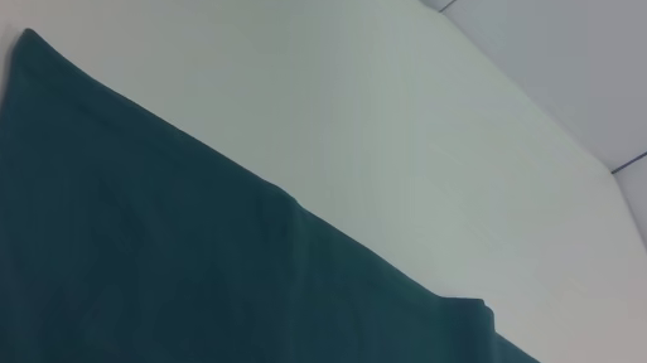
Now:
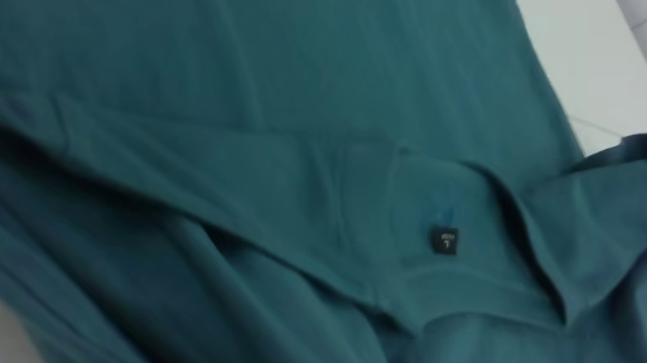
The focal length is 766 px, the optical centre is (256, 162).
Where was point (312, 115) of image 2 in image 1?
out of view
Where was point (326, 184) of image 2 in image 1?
out of view
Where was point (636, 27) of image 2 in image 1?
out of view
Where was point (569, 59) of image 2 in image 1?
out of view
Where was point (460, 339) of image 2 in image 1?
out of view
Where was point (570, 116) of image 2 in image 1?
out of view
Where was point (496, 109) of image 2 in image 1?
out of view
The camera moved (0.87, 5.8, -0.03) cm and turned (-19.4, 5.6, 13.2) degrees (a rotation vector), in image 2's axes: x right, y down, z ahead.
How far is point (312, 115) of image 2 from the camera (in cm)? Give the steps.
Match in image 1: out of view, so can't triangulate
Depth by eye ~ 38.3 cm
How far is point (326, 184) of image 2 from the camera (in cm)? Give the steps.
Match in image 1: out of view, so can't triangulate
Depth by eye ~ 35.6 cm
